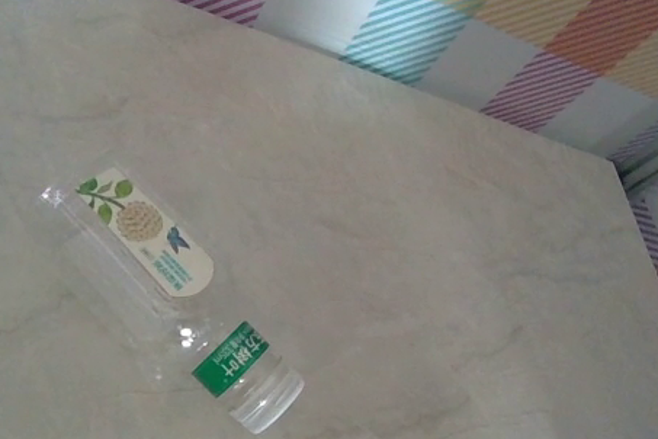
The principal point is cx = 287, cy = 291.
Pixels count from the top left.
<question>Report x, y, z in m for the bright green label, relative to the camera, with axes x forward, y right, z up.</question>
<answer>(0.287, -0.024, -0.030)</answer>
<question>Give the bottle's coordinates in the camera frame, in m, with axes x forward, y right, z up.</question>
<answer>(0.271, -0.074, 0.013)</answer>
